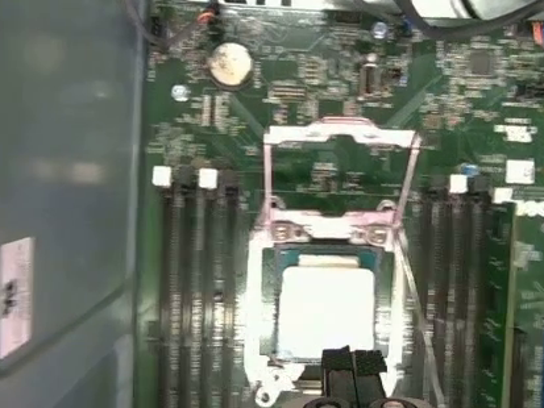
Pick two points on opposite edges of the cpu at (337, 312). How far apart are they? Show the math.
Physical size ≈ 4.6 cm
Edges: (279, 312), (374, 312)
Size in pixels = 374 − 279 = 95 px
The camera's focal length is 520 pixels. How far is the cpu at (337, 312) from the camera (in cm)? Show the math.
Distance from the camera = focal length × physical size ÷ size in pixels = 520 × 4.6 ÷ 95 = 25.2 cm
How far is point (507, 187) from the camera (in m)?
0.26
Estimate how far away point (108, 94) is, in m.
0.21
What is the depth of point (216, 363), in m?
0.25
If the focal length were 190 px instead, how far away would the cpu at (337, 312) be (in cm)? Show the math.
Distance from the camera = focal length × physical size ÷ size in pixels = 190 × 4.6 ÷ 95 = 9.2 cm
